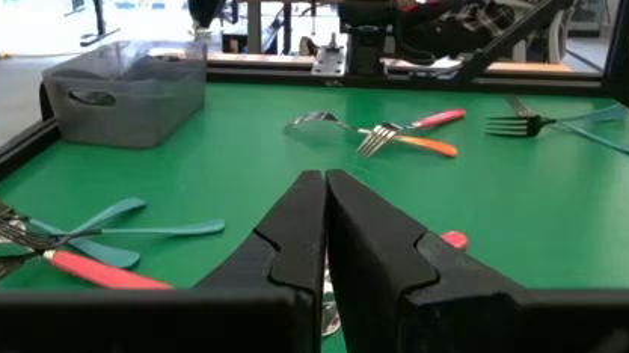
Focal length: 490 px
For alignment with the red handle seen at x=94, y=270, would you move the gripper left or right? Answer: left
Up or down in my own frame, to aim at the red handle seen at x=94, y=270? Answer: down
How far past the fingertips, in the pointing direction, is the red handle seen at x=94, y=270? Answer: 18.2 cm
